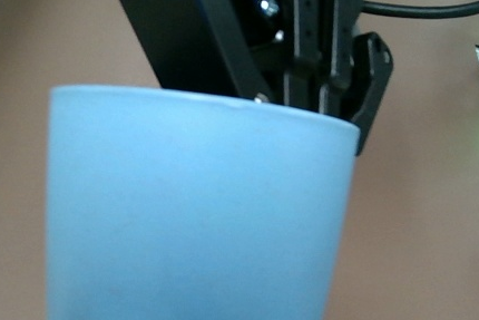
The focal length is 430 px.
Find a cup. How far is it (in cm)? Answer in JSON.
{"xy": [196, 205], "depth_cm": 9.6}
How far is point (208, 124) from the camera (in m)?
0.09
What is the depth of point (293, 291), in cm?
11.1
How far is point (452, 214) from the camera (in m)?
0.61
